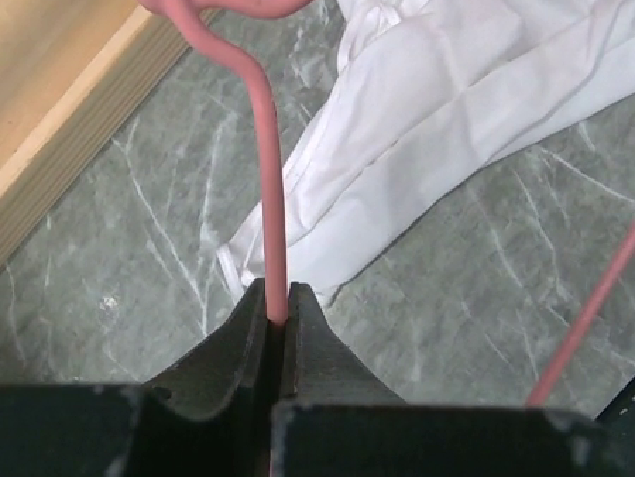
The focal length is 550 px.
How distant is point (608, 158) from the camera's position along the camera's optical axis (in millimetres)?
346

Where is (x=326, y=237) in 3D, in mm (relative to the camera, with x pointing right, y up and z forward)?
(6, 1, 364)

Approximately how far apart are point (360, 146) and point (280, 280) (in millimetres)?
245

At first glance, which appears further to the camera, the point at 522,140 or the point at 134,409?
the point at 522,140

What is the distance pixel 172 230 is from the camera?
15.68 inches

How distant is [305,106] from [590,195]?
196mm

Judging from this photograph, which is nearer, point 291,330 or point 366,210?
point 291,330

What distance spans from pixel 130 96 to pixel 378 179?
19.6 cm

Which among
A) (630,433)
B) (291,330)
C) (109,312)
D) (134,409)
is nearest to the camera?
(134,409)

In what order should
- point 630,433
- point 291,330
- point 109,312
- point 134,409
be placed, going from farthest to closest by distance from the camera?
1. point 109,312
2. point 630,433
3. point 291,330
4. point 134,409

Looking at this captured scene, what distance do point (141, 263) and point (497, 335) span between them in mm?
249

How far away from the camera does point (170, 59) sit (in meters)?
0.407

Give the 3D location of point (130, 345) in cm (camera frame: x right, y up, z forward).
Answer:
(-13.4, -7.6, 39.4)

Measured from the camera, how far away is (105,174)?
16.33 inches

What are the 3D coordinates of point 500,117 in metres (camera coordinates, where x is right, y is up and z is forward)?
(0.114, 0.075, 0.344)

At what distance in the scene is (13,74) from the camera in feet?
1.433

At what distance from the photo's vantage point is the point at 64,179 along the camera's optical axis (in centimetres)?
40.9

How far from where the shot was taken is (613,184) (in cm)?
34.4

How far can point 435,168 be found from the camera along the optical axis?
1.148 feet

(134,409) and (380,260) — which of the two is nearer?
(134,409)

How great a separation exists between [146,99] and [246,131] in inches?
3.41

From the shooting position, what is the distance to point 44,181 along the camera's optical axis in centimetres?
39.3

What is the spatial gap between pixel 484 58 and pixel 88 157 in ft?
0.949
